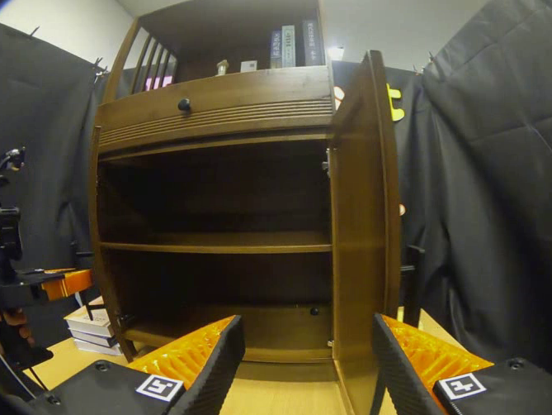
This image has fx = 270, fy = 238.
Q1. Now determine: pixel <227, 110> or pixel <412, 59>, which is farther from the camera?
A1. pixel <412, 59>

Q2. Depth estimate for pixel <508, 221>, please. Measure in inches. Number only.
A2. 25.0

Q3. How far back from the lens is pixel <436, 46>, in inches? Number only.
A3. 41.9

Q4. Tell me how far into the scene pixel <455, 314> sits, measured from the camera. Measure in inches. Number only.
A4. 34.5

Q5. Between pixel <276, 115> and pixel <227, 110>, what's the distance, in inches? Number only.
A5. 3.8

Q6. How distant is pixel <436, 46> from pixel <508, 221>, in inches? Number only.
A6. 48.0

Q7. What's the spatial distance between pixel <455, 314> and pixel <412, 59>, in inches? Number only.
A7. 63.2

